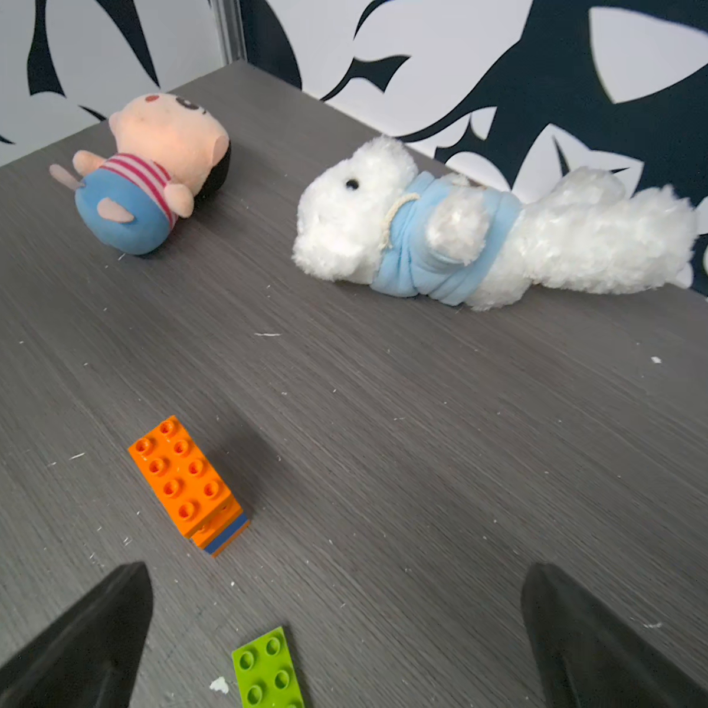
In the camera's view, which direction should the gripper travel to reach the orange brick seen at (183, 478), right or left?
(A) right
(B) left

(B)

In image coordinates where y increases downward, which object has the smaller y value: the small green square brick seen at (261, 659) or the orange brick seen at (183, 478)?
(A) the small green square brick
(B) the orange brick

(B)

